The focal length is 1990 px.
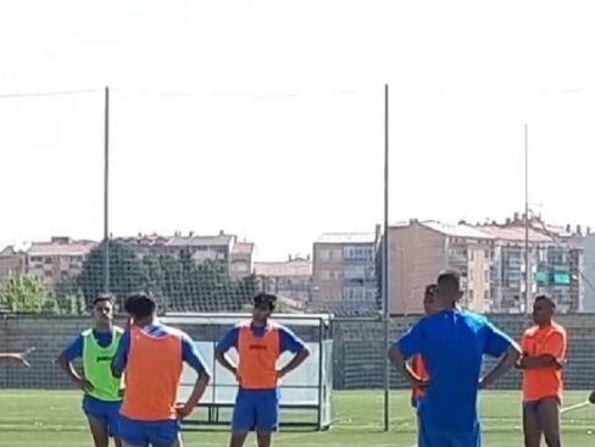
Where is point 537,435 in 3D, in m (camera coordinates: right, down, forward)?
(2.42, 2.13, 20.09)

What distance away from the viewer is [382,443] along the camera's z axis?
105 feet

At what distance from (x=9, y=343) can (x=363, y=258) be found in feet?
28.3

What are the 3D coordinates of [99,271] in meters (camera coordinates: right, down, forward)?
(-3.92, 0.95, 39.27)

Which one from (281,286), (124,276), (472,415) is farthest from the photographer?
(281,286)

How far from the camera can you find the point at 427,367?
1476 centimetres

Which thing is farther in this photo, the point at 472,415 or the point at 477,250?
the point at 477,250

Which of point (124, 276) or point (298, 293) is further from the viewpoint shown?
point (298, 293)

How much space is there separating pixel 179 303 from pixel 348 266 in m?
5.81

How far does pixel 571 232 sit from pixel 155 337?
33473 mm

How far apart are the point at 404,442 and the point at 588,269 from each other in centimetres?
1608

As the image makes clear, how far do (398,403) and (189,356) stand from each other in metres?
32.7

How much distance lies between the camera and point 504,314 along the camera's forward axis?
4558cm

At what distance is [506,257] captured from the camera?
152ft

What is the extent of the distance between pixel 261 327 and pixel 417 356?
5.82 meters

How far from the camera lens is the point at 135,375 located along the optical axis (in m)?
14.7

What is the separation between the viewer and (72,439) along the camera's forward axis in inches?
1294

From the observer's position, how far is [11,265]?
2254 inches

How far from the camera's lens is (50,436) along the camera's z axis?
3381 centimetres

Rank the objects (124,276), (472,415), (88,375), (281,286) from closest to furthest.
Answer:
(472,415) → (88,375) → (124,276) → (281,286)

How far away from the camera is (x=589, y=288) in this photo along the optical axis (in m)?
44.5

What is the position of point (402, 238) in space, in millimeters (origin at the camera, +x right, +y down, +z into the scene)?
(2148, 312, 40691)
